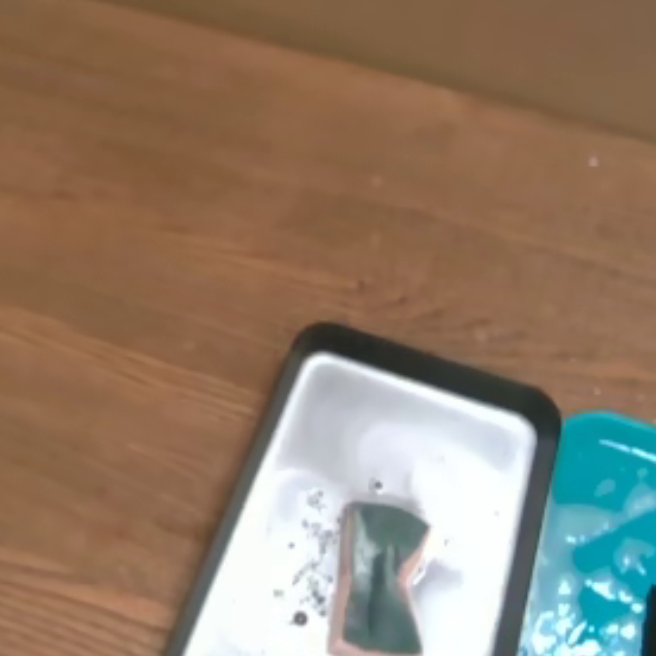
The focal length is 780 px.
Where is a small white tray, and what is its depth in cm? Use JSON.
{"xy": [395, 426], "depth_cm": 53.8}
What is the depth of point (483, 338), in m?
0.59
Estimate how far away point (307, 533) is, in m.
0.50
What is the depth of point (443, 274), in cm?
62.0
